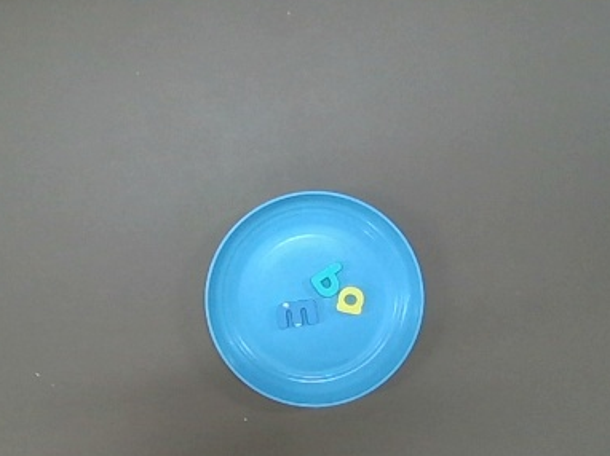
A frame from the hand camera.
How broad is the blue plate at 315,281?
About 19.6 cm
